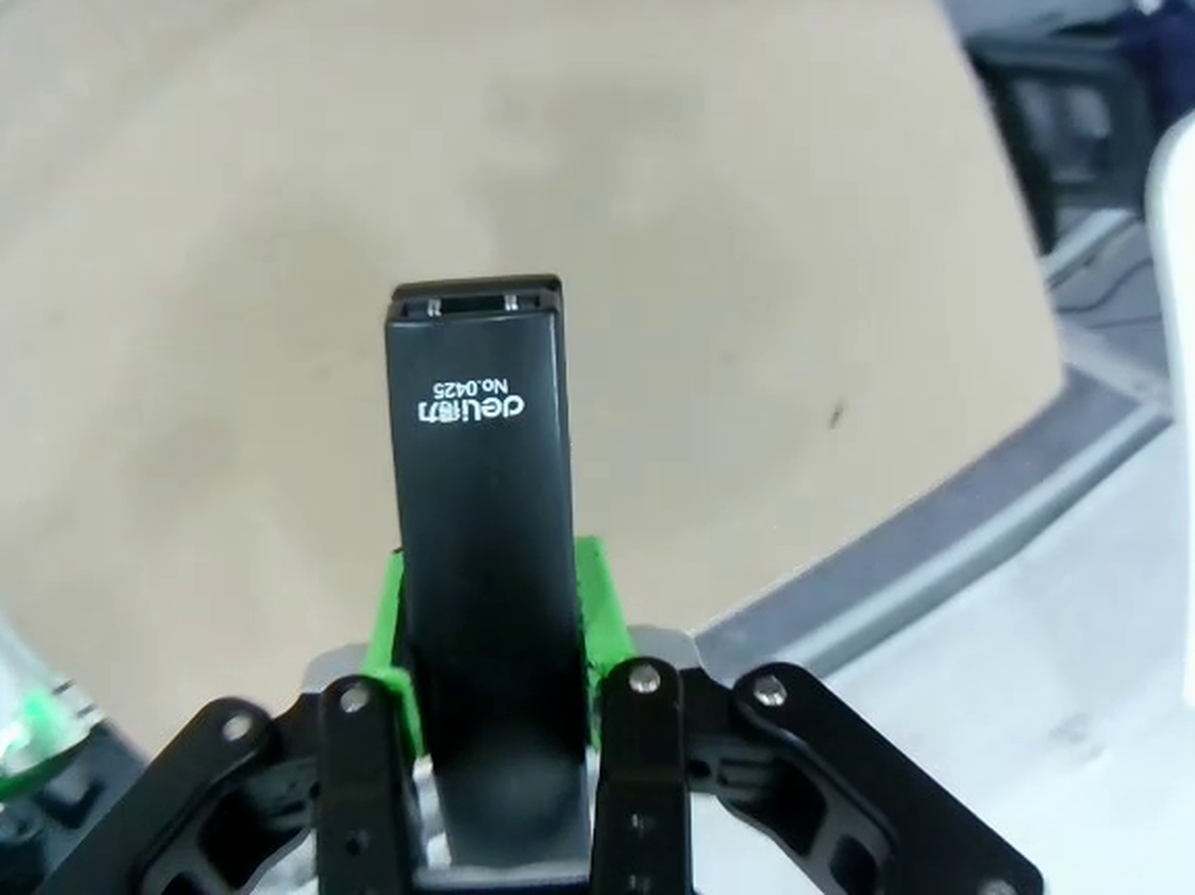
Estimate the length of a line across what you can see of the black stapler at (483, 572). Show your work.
True span: about 2.7 cm
Opposite edges: (405, 578), (575, 567)
Span in pixels = sqrt((575 - 405)^2 + (578 - 567)^2) = 170 px
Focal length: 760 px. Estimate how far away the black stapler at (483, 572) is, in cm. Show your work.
Distance from the camera = focal length * true span / span in pixels = 760 * 2.7 / 170 = 12.1 cm
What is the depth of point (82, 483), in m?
0.325
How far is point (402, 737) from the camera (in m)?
0.104
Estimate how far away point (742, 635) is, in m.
1.535
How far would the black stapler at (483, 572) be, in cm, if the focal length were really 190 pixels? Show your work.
Distance from the camera = focal length * true span / span in pixels = 190 * 2.7 / 170 = 3.0 cm
